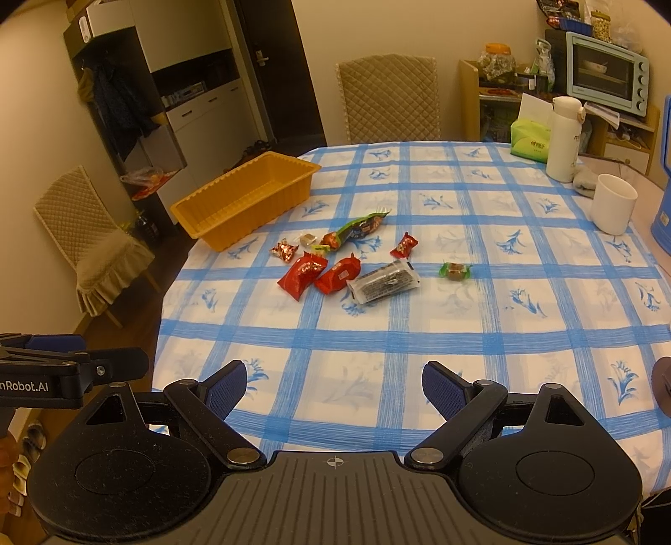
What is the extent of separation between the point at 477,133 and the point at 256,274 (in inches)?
41.10

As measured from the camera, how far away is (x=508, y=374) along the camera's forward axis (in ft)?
0.943

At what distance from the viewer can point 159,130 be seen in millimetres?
1900

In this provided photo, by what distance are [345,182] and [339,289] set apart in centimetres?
32.3

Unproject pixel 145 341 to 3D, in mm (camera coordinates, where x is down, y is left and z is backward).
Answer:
(285, 1042, -1483)

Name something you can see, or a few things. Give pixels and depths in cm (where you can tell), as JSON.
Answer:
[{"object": "white cup", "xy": [613, 208]}, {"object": "green-wrapped candy", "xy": [454, 271], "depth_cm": 38.6}, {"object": "table", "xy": [420, 336], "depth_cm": 34.6}, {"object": "grey packet", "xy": [383, 281], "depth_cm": 38.7}, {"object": "long green packet", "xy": [362, 226], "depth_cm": 47.6}, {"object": "empty orange tray", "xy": [248, 197]}]

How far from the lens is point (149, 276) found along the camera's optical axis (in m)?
1.667

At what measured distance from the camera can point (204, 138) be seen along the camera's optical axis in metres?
2.303

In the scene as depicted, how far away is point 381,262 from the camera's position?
0.443 metres

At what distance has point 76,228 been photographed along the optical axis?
1460 mm

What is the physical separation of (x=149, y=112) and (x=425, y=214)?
2.379 meters

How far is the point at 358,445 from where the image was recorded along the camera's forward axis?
0.273 metres

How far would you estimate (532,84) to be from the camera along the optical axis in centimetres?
85.6

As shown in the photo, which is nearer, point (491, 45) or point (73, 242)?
point (491, 45)

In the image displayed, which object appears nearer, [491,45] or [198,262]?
[198,262]

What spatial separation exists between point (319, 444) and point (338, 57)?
1.593 metres

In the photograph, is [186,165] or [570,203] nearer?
[570,203]

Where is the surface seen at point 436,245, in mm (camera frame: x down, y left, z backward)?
(-67, -150, -448)
